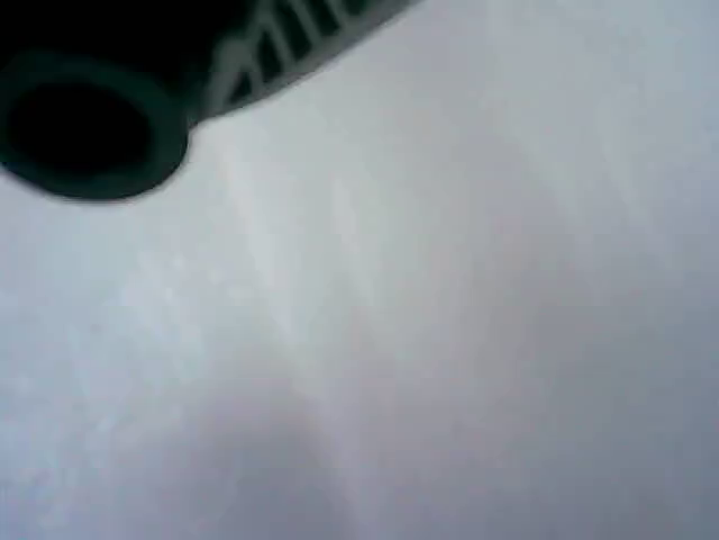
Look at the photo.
**How distant is pixel (661, 512) from pixel (390, 43)?
[a] 10.7 cm [b] 24.4 cm [c] 16.1 cm**
b

**Which is further off, pixel (661, 512) or pixel (390, 43)?
[a] pixel (661, 512) [b] pixel (390, 43)**
a

